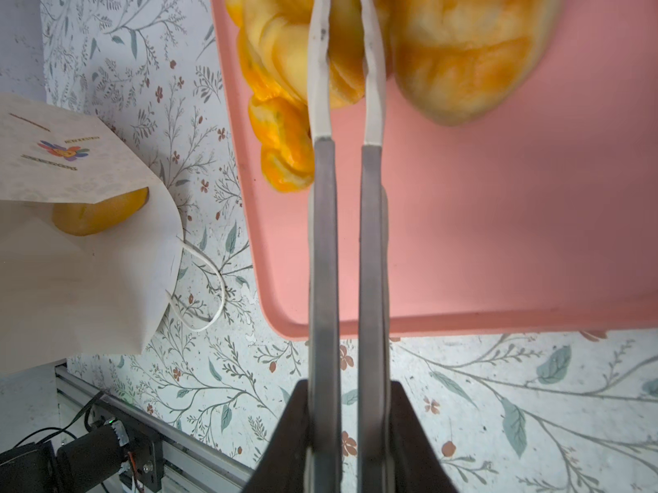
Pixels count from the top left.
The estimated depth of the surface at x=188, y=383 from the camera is 13.3 inches.
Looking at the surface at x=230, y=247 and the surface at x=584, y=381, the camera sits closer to the surface at x=584, y=381.
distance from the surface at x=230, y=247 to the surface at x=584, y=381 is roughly 11.0 inches
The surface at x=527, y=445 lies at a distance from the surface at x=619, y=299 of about 3.5 inches.
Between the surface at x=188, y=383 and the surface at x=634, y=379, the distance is 15.2 inches.
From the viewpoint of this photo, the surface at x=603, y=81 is 4.6 inches away.
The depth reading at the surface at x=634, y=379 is 4.7 inches.
